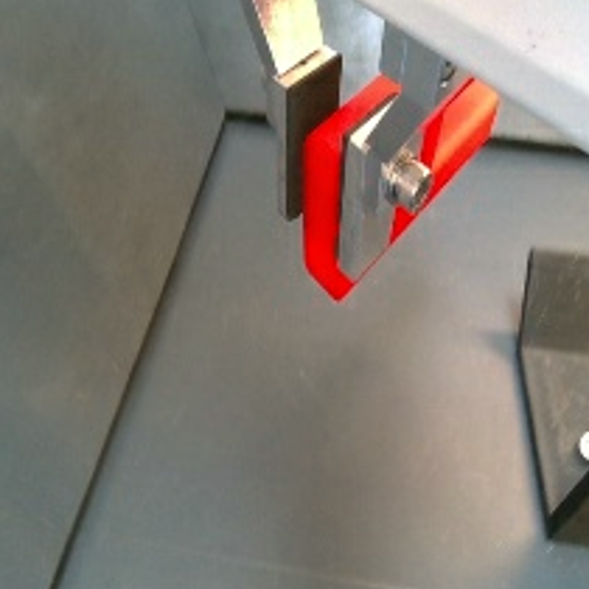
(1) Which sits closer to the camera, pixel 503,150 or pixel 475,7, in this frame?
Solution: pixel 475,7
(2) Depth of pixel 531,18 from the viewer?
Solution: 6.1 cm
(3) When you look at this photo, can you tell me which of the two, pixel 368,200 or pixel 155,71, is positioned farther away from the camera that took it?
Solution: pixel 155,71
(4) Tell me the distance from the camera to pixel 483,298.
Solution: 26.2 cm
(5) Guess how far pixel 239,405 is from the lens.
Solution: 22.8 cm
